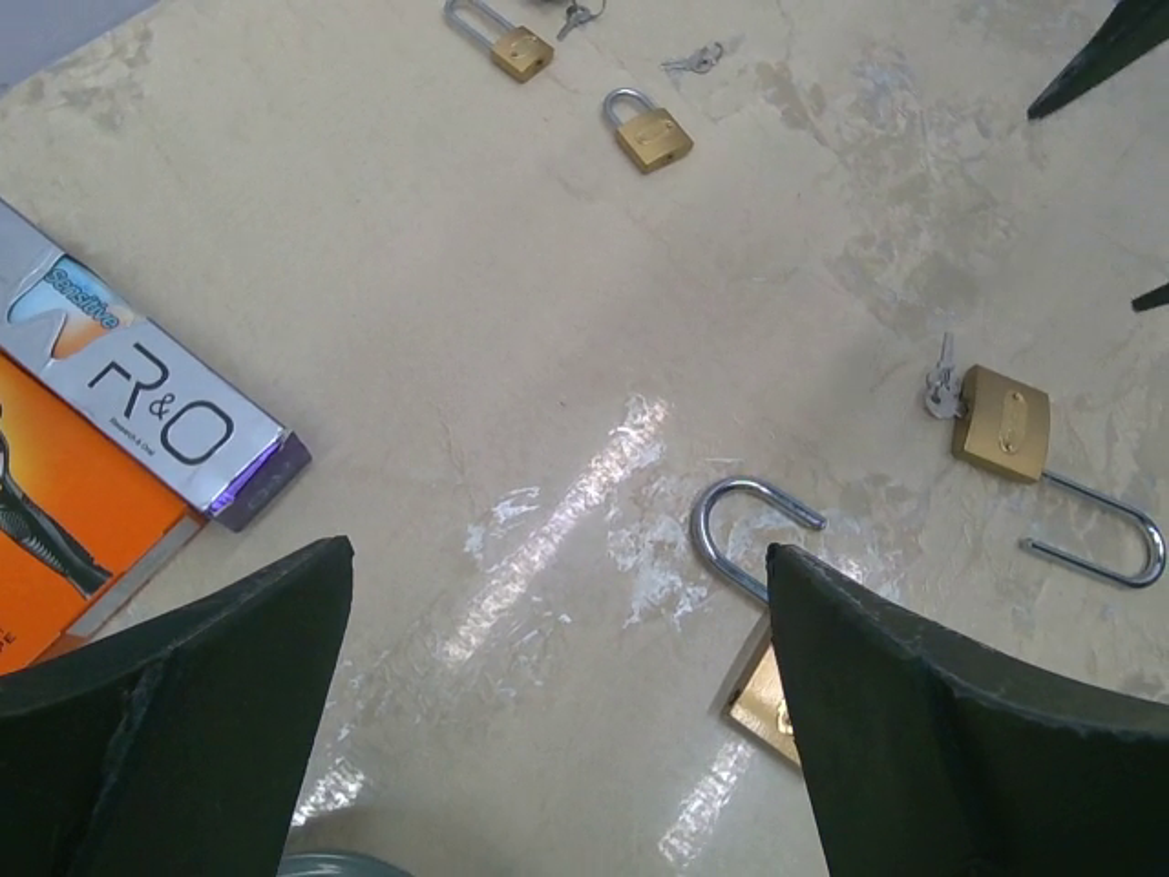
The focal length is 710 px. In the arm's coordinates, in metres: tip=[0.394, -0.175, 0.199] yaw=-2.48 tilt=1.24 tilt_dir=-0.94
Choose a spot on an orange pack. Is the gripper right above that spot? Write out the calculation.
Orange pack: pixel (55, 528)
Going straight down, the gripper lands at: (530, 657)
Error right in the picture ≈ -0.194 m
Error up in the picture ≈ 0.044 m
Picture right, in the arm's axes = (cos(yaw), sin(yaw)) = (cos(-2.48), sin(-2.48)) = (-0.789, -0.614)
Picture up, in the arm's axes = (-sin(yaw), cos(yaw)) = (0.614, -0.789)
Move = error right * picture right + error up * picture up = -0.194 * (-0.789, -0.614) + 0.044 * (0.614, -0.789) = (0.180, 0.084) m
Target = tip + move = (0.394, -0.175) + (0.180, 0.084) = (0.574, -0.091) m
Length of the move = sqrt(0.180^2 + 0.084^2) = 0.199 m
Lined up (within 0.02 m)? 0.199 >= 0.02, so no
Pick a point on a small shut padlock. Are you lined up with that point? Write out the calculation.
Small shut padlock: pixel (649, 134)
Going straight down, the gripper lands at: (530, 657)
Error right in the picture ≈ 0.059 m
Error up in the picture ≈ 0.297 m
Picture right, in the arm's axes = (cos(yaw), sin(yaw)) = (cos(-2.48), sin(-2.48)) = (-0.789, -0.614)
Picture up, in the arm's axes = (-sin(yaw), cos(yaw)) = (0.614, -0.789)
Move = error right * picture right + error up * picture up = 0.059 * (-0.789, -0.614) + 0.297 * (0.614, -0.789) = (0.136, -0.271) m
Target = tip + move = (0.394, -0.175) + (0.136, -0.271) = (0.530, -0.446) m
Length of the move = sqrt(0.136^2 + (-0.271)^2) = 0.303 m
Lined up (within 0.02 m)? 0.303 >= 0.02, so no
